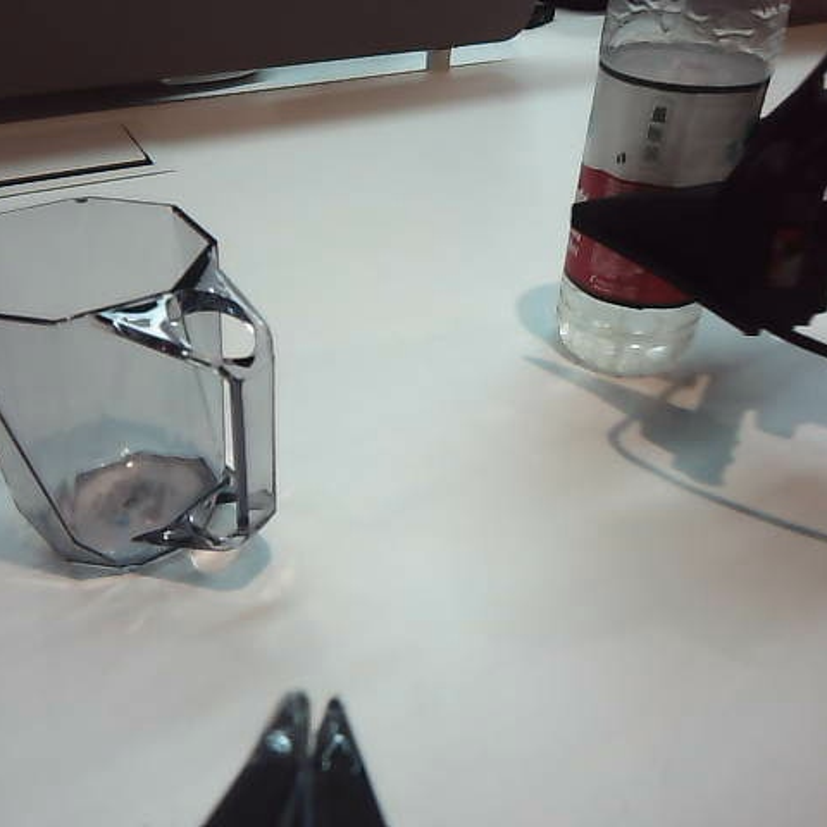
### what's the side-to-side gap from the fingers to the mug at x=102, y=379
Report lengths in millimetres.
Left: 74 millimetres

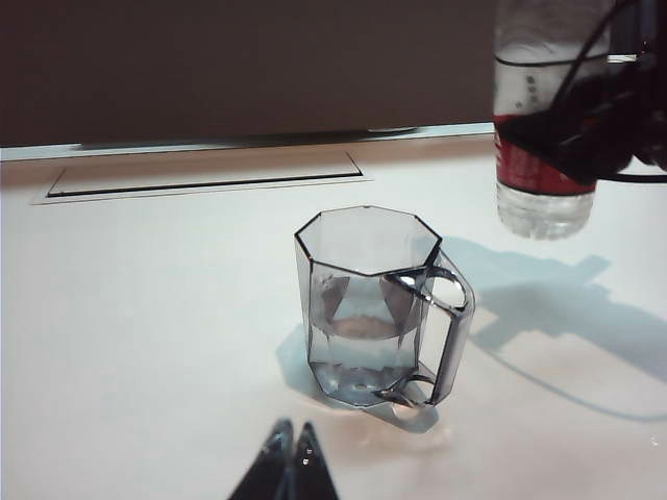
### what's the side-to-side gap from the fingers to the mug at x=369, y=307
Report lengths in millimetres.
Right: 22 millimetres

